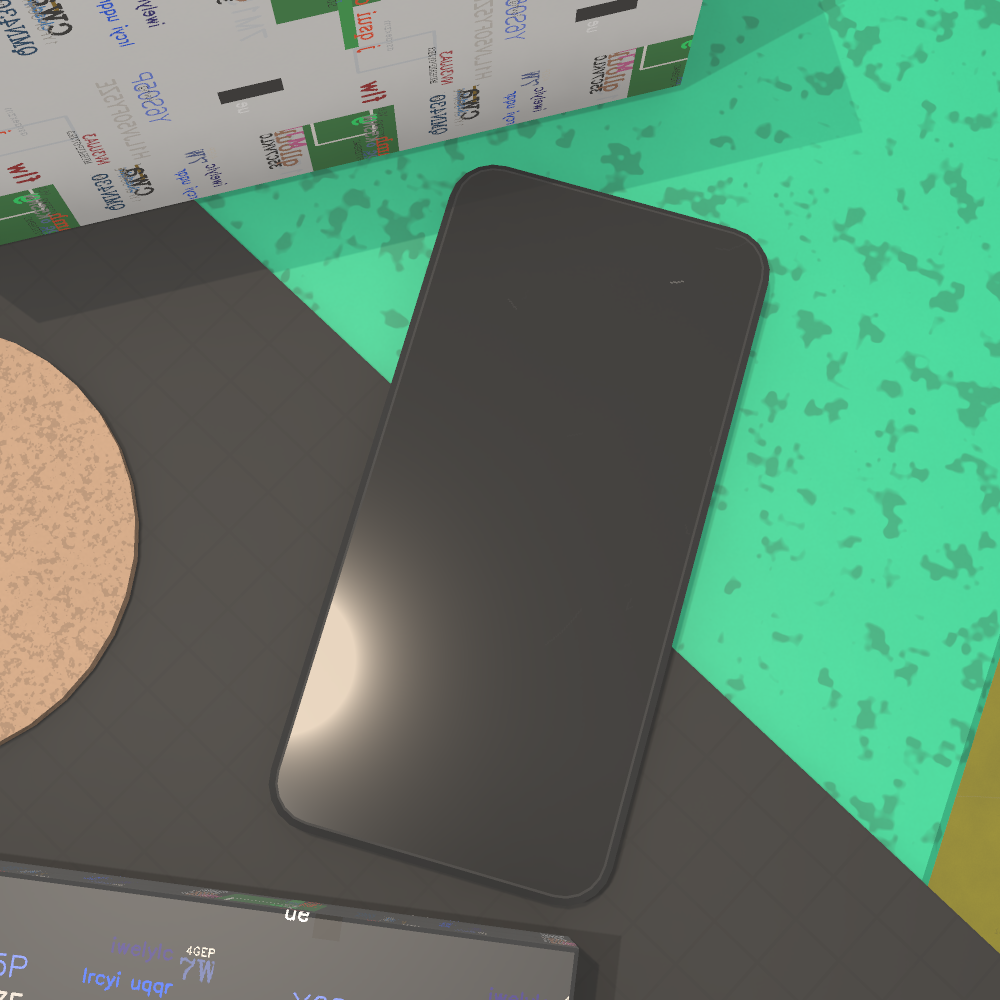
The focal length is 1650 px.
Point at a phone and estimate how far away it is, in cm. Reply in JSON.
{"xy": [523, 537], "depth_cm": 34.4}
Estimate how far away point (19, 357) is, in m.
0.355
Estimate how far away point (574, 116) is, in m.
0.375
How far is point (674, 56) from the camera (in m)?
0.357
